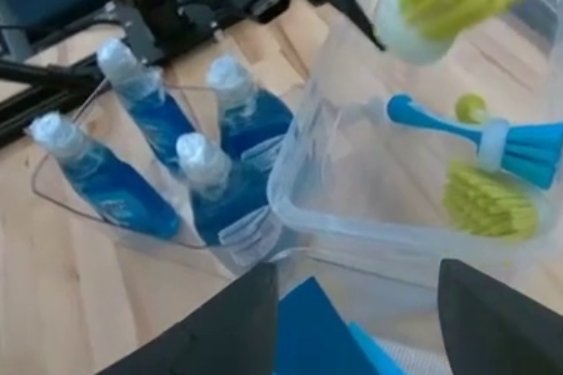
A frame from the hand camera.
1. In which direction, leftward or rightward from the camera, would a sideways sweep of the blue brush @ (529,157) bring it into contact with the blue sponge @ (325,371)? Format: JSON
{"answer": "leftward"}
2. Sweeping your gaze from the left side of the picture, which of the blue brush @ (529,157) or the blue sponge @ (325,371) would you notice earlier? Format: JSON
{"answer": "the blue sponge"}
